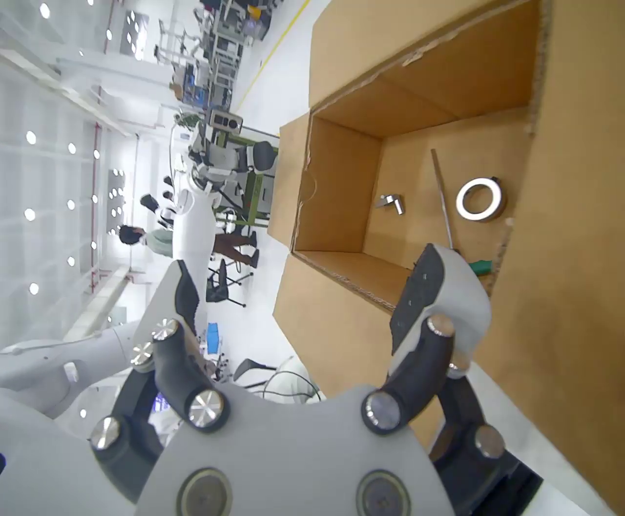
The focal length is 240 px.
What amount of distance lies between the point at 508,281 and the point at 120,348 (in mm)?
608

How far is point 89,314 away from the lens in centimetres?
490.9

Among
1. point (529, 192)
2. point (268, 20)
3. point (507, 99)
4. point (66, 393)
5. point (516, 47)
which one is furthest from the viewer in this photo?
point (268, 20)

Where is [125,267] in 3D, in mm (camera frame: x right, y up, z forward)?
(-4409, -453, 5578)

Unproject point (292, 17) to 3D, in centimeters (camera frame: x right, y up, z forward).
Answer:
(-15.4, 268.1, 253.6)

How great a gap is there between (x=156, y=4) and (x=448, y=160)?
7.028 meters

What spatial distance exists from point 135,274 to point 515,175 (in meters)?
6.875

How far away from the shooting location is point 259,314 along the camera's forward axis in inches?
110.04

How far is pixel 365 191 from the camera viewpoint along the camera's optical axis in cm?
44.5

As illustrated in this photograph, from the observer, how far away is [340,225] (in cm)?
43.7

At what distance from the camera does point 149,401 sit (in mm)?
74

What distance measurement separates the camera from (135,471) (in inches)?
2.13

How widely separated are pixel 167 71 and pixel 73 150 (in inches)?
105.46

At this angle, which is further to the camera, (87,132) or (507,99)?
(87,132)

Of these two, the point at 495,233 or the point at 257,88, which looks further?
the point at 257,88

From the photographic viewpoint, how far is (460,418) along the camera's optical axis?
0.222ft

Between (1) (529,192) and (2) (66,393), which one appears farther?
(2) (66,393)

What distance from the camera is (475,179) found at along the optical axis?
0.273 metres

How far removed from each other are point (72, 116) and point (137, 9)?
261.2 centimetres

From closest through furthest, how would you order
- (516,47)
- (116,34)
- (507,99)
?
(516,47)
(507,99)
(116,34)

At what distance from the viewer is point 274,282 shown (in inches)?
100.01

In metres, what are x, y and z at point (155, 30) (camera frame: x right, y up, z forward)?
(-3.114, 4.534, 4.423)

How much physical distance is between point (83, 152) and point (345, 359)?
288.96 inches
